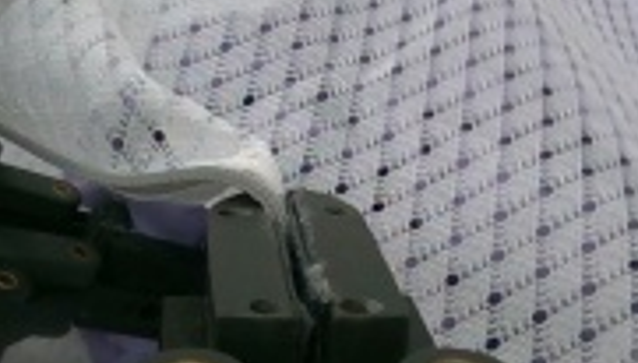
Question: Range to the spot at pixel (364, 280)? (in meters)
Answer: 0.087 m

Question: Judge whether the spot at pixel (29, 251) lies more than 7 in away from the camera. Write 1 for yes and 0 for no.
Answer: 0

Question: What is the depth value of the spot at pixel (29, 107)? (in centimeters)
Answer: 16.3 cm

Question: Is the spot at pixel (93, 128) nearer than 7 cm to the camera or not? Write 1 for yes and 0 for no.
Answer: 0

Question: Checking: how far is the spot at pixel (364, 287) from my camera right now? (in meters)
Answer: 0.086 m

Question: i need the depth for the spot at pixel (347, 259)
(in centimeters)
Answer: 9.1 cm

